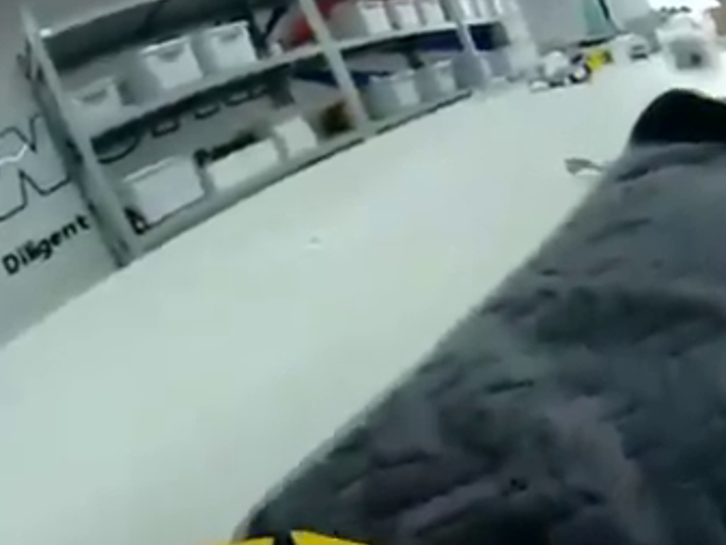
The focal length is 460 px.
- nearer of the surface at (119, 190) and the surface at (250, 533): the surface at (250, 533)
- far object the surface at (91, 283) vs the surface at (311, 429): the surface at (91, 283)
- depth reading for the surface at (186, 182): 2.2 m
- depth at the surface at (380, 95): 3.1 m
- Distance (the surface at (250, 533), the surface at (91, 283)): 2.5 m
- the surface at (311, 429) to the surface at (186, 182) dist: 2.3 m
